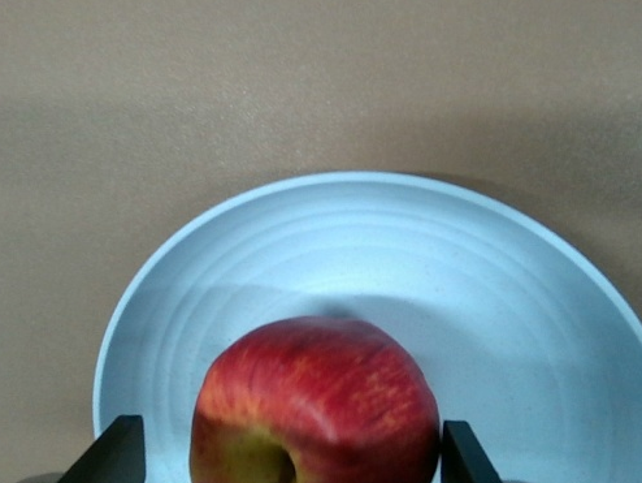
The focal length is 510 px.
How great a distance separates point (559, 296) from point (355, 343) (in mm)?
66

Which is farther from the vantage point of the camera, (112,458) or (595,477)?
(595,477)

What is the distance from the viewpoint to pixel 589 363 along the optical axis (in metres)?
0.157

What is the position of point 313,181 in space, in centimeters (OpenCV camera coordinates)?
(-0.2, -1.8, 15.4)

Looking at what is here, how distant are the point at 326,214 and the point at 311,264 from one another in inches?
0.81

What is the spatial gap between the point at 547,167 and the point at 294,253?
3.51 inches

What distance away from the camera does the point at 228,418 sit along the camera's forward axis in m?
0.141

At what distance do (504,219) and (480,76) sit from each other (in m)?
0.050

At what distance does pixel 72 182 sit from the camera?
20.1 centimetres

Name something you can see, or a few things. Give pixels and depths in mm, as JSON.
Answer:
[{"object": "pale blue plate", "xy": [516, 290], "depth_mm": 159}, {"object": "red apple", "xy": [315, 441], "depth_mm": 128}]

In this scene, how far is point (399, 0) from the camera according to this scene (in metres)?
0.164

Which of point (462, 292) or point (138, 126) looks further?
point (138, 126)

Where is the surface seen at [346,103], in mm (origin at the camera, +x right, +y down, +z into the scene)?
(9, -47, 174)

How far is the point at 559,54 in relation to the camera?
0.158 meters

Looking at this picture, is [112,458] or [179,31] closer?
[112,458]

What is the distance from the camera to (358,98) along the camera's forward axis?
0.173m

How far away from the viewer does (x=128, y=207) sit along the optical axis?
198 millimetres

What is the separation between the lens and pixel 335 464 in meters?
0.126
